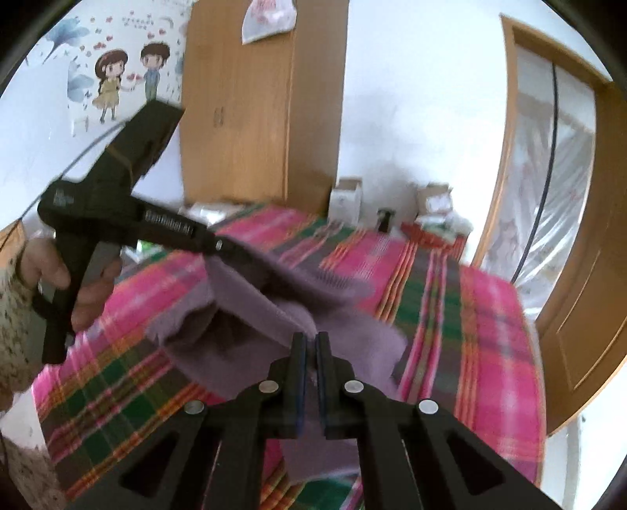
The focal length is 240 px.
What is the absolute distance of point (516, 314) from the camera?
339 mm

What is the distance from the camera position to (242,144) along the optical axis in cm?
97.8

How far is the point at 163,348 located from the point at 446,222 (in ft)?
3.947

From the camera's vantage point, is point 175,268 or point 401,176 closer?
point 175,268

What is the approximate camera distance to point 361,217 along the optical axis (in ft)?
4.844

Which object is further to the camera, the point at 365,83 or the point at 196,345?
the point at 365,83

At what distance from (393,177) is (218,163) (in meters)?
0.979

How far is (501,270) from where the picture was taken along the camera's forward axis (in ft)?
4.420

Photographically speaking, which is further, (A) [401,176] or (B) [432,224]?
(A) [401,176]

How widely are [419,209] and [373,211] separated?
0.342 meters

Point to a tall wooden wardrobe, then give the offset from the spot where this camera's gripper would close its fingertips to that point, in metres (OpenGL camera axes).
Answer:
(238, 117), offset (-0.337, 0.768, -0.781)

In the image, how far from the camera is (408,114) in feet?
3.354

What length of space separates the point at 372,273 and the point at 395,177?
1.062m

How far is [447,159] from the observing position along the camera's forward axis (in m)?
1.040

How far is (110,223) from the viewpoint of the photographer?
106mm

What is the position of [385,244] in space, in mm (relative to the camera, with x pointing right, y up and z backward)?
(172, 72, -540)

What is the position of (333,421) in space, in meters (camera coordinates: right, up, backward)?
(0.007, -0.045, -0.064)

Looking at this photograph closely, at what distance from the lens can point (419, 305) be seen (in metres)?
0.358
